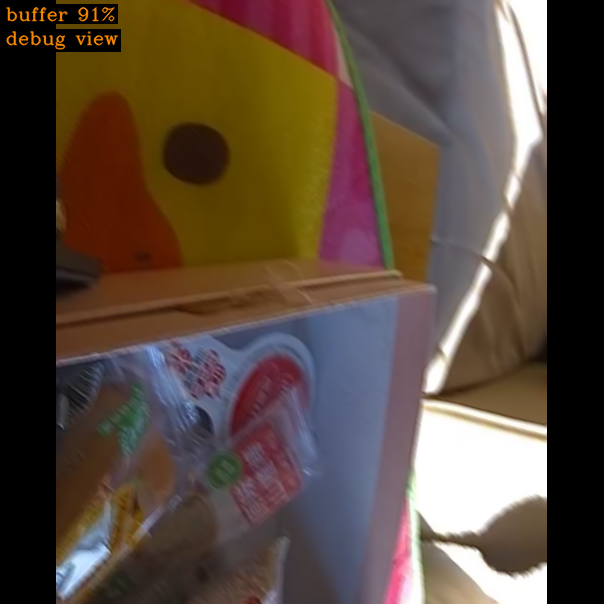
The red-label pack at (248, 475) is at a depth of 0.22 meters.
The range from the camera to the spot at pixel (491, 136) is 0.68 meters.
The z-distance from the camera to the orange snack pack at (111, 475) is 0.15 meters.
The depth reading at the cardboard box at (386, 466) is 0.25 meters.
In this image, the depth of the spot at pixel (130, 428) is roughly 0.16 meters.
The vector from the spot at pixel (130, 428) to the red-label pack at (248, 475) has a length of 0.08 meters.
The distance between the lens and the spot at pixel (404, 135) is 0.35 meters.
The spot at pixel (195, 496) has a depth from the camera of 0.21 meters.
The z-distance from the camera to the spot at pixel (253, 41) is 0.22 meters.
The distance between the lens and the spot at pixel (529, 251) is 0.86 meters.
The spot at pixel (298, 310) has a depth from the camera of 0.15 meters.
